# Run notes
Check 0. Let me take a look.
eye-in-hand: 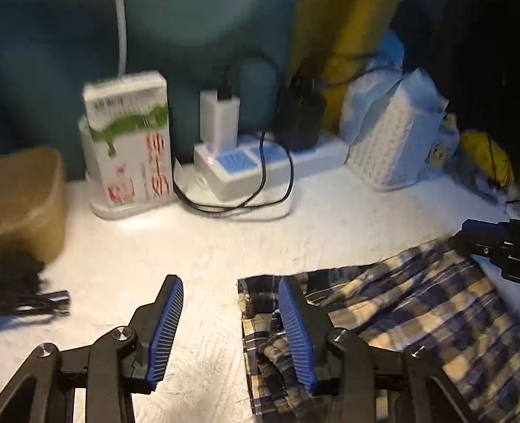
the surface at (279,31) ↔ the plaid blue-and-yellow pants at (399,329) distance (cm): 25.4
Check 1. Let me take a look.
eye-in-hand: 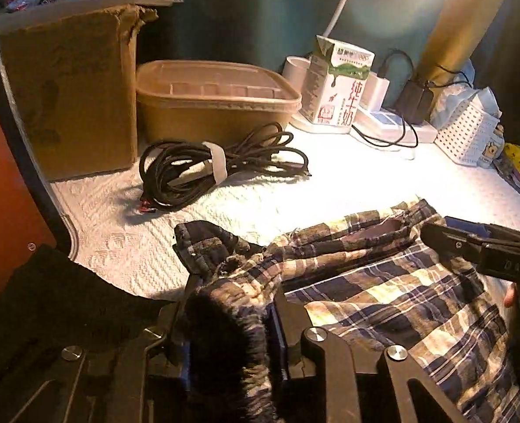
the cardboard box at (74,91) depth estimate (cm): 13.5
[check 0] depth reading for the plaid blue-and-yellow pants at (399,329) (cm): 13.7
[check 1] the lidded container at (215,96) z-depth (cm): 20.8
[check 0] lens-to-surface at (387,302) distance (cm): 15.3
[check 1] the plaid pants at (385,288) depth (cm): 14.1
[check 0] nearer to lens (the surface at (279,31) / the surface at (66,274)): surface at (66,274)
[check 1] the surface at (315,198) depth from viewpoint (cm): 22.3
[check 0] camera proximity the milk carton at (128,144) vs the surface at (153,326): surface at (153,326)
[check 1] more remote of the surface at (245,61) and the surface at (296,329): surface at (245,61)
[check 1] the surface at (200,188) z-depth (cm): 19.4
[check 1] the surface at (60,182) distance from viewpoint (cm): 17.5
